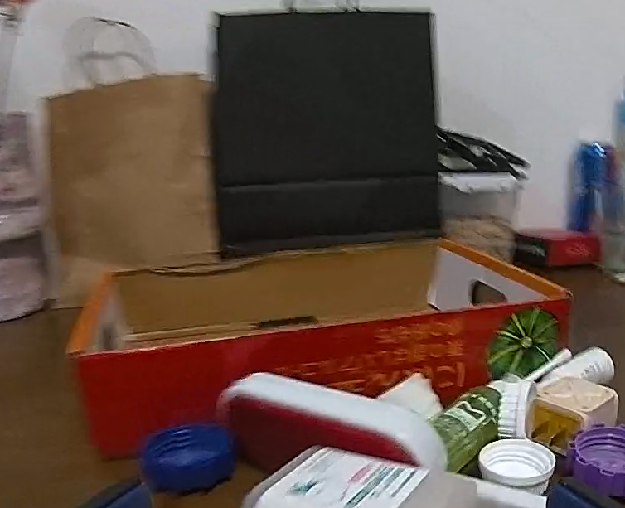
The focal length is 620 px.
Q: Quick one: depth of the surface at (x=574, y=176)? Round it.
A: 84 cm
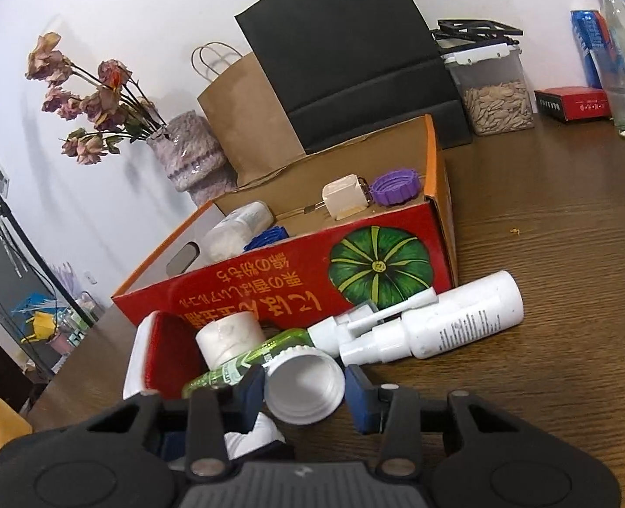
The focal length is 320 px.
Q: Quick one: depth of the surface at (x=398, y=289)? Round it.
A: 18 cm
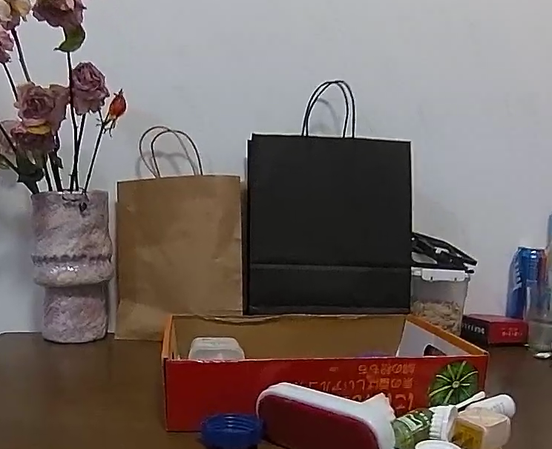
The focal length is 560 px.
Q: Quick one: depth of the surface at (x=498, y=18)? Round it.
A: 98 cm
